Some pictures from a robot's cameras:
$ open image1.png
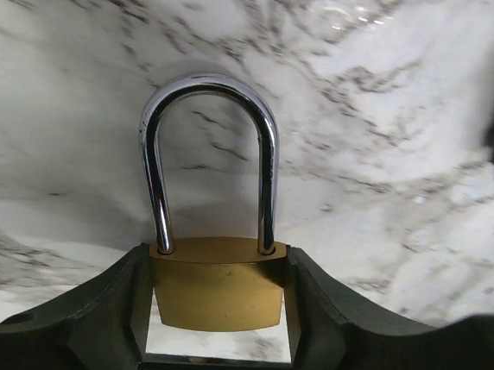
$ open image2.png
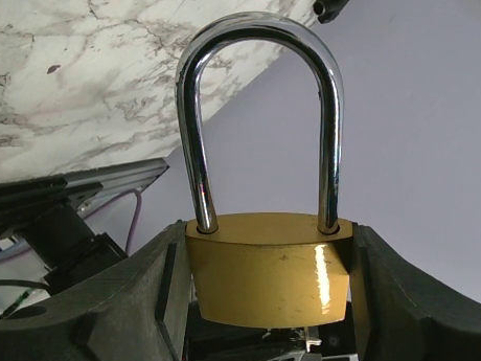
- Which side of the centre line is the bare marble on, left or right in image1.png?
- right
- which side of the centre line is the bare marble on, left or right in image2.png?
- left
